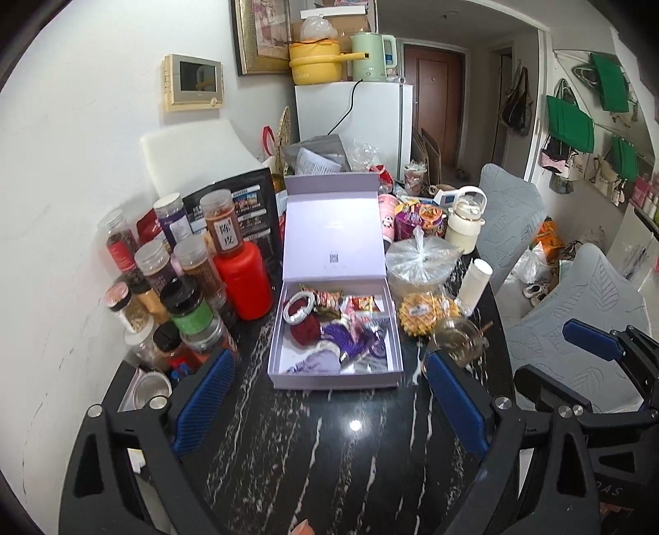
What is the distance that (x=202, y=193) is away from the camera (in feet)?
1.477

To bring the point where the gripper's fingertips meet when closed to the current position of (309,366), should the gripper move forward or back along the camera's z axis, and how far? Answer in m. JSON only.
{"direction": "forward", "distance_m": 0.280}

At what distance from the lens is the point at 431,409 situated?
14.40 inches

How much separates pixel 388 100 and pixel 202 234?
2.968 feet

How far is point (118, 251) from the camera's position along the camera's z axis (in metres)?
0.327

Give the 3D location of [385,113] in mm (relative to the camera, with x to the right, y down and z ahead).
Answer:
(243, -698, 887)

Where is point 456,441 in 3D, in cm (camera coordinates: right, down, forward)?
(21.2, 27.0, 31.5)

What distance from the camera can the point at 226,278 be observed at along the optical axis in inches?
17.68

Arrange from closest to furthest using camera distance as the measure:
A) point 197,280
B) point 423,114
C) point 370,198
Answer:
point 197,280, point 370,198, point 423,114

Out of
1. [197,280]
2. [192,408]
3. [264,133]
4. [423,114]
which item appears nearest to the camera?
[192,408]

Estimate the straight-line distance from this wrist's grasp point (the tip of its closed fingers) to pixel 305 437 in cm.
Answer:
31.3

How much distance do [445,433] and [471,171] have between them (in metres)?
3.649

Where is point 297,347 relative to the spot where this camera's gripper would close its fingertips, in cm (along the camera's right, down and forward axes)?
(-5.9, 10.0, 34.6)

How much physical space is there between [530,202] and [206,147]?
0.949 meters

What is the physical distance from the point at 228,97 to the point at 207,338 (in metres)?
0.696

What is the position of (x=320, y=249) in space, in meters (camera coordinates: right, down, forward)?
(-0.018, -0.064, 0.553)

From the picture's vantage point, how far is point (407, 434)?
339 millimetres

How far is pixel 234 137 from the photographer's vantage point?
2.078 ft

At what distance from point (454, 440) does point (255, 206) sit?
0.587 meters

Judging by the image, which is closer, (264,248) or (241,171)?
(264,248)

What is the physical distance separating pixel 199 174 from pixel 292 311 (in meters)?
0.406

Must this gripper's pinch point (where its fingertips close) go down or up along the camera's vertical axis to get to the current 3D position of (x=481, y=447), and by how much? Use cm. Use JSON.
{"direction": "down", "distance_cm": 1.9}

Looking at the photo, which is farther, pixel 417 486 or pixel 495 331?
pixel 495 331

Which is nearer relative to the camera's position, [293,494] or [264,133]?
[293,494]

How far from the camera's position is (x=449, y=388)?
0.086 meters

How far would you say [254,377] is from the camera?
43.4 cm

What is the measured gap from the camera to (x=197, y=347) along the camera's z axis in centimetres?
37.9
